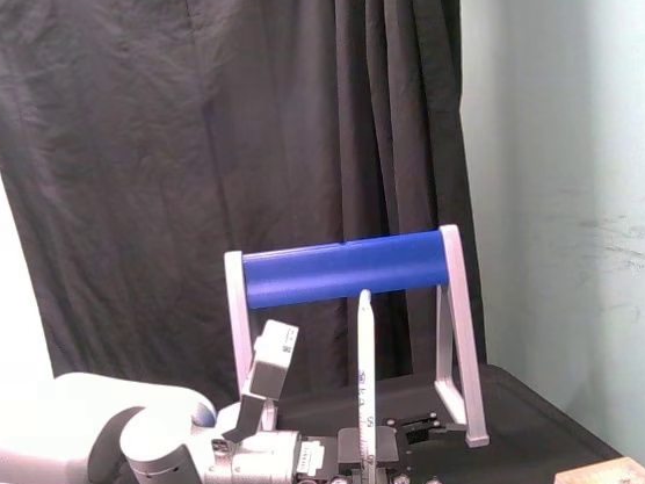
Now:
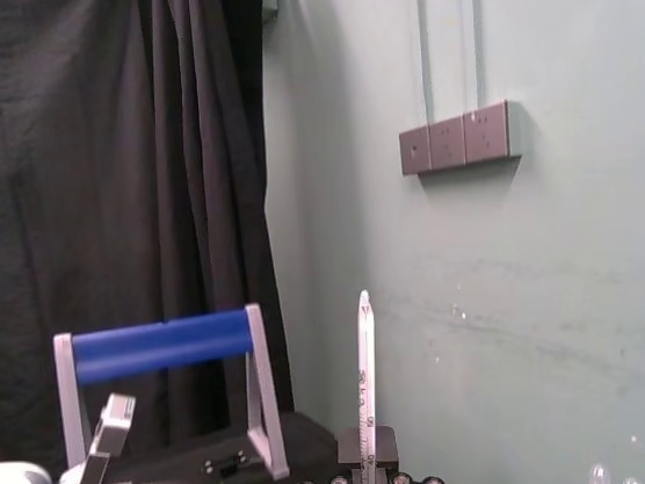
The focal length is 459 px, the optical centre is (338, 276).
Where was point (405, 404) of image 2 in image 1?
[642, 371]
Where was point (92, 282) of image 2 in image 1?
[275, 211]
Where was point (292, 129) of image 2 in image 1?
[496, 20]
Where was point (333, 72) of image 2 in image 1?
out of view
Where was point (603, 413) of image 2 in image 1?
out of view
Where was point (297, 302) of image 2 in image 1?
[492, 238]
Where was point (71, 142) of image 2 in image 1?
[254, 64]
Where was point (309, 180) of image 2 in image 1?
[515, 83]
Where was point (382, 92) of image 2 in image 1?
out of view
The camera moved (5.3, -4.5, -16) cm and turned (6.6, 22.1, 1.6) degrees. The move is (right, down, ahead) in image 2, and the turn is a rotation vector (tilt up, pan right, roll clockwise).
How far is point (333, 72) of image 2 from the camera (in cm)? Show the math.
In image 1: out of view, so can't triangulate
Depth by eye ~ 116.3 cm
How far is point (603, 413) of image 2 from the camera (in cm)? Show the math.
In image 1: out of view, so can't triangulate
Depth by eye ~ 69.3 cm
